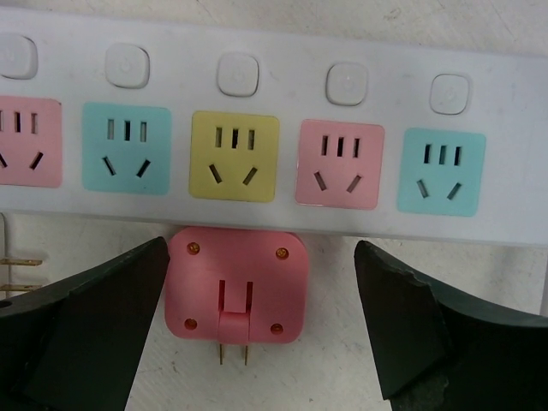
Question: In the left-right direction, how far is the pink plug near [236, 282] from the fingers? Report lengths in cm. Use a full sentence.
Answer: To line the gripper up with the pink plug near [236, 282], it needs to move 1.0 cm to the left.

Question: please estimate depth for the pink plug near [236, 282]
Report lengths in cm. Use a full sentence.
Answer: In this image, the depth of the pink plug near [236, 282] is roughly 15.1 cm.

